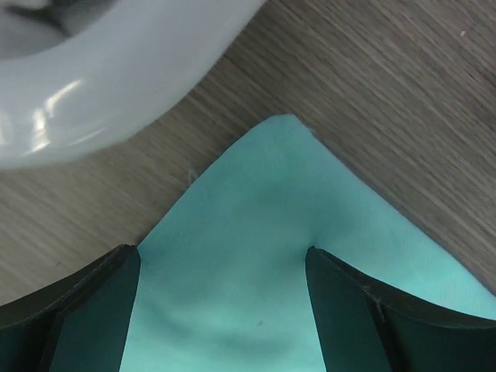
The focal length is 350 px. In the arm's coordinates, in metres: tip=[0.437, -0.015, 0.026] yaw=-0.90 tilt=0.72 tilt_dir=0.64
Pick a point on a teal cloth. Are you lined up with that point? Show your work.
Teal cloth: at (222, 353)
Going straight down, the gripper lands at: (221, 253)
Offset right in the picture ≈ 0.000 m
Offset up in the picture ≈ -0.050 m
Picture right, in the arm's axes = (cos(yaw), sin(yaw)) = (cos(-0.90), sin(-0.90)) = (0.622, -0.783)
Picture up, in the arm's axes = (-sin(yaw), cos(yaw)) = (0.783, 0.622)
Move = offset right × picture right + offset up × picture up = 0.000 × (0.622, -0.783) + (-0.050) × (0.783, 0.622) = (-0.039, -0.031) m
New position = tip + move = (0.437, -0.015) + (-0.039, -0.031) = (0.398, -0.046) m
Distance to move = √((-0.039)² + (-0.031)²) = 0.050 m
Lined up (within 0.02 m)? 0.050 ≥ 0.02, so no
